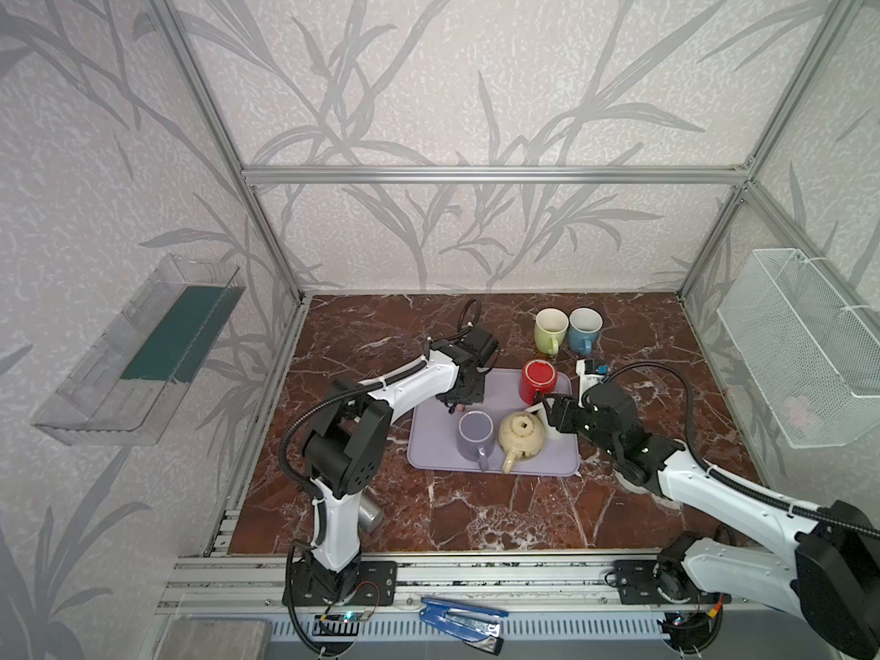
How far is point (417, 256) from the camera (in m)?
1.183
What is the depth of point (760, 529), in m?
0.477
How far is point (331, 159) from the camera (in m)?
0.957
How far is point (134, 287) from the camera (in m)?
0.689
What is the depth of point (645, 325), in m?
1.173
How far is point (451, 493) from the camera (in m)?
0.865
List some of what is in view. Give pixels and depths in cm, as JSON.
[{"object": "purple mug", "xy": [476, 433], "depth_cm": 85.9}]
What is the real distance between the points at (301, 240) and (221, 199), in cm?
23.2
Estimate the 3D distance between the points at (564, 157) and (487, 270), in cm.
38.8
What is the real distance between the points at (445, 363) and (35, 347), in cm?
54.4
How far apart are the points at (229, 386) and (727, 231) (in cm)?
131.2
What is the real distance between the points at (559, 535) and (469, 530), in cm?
17.9
